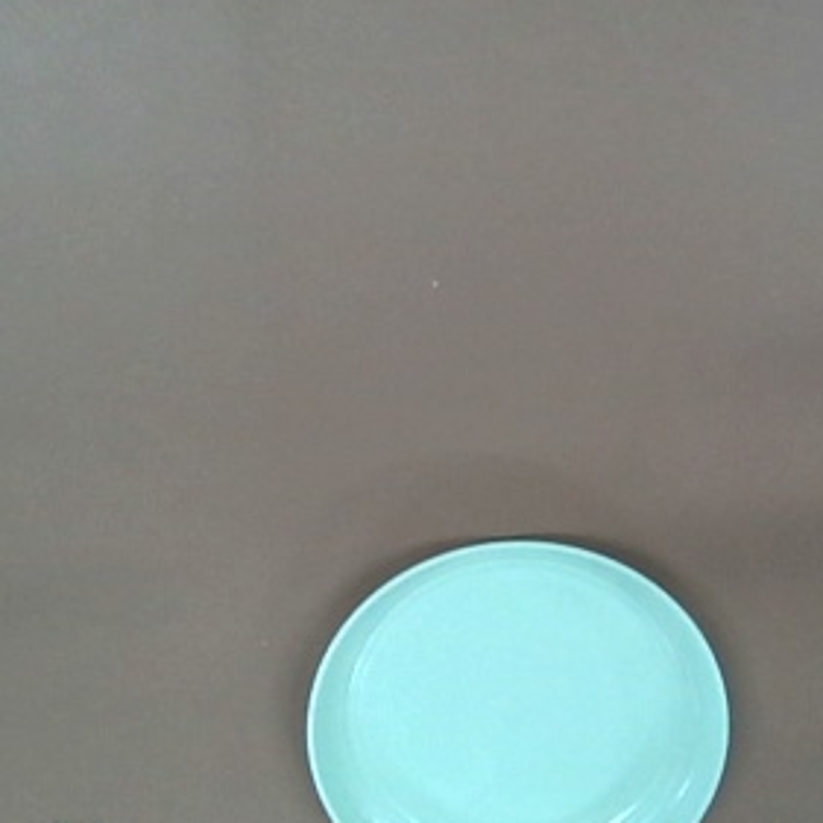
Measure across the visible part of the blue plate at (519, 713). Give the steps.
Actual size ≈ 19.8 cm
Edge pixels: (308, 729), (727, 729)
Size in pixels = 727 − 308 = 419 px
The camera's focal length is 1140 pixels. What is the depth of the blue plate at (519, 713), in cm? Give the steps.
Distance from the camera = focal length × actual size / size in pixels = 1140 × 19.8 / 419 = 53.9 cm
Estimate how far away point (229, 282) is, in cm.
49.5
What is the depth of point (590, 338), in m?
0.506
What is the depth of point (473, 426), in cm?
51.6
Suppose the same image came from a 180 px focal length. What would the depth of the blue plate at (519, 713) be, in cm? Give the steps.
Distance from the camera = focal length × actual size / size in pixels = 180 × 19.8 / 419 = 8.5 cm
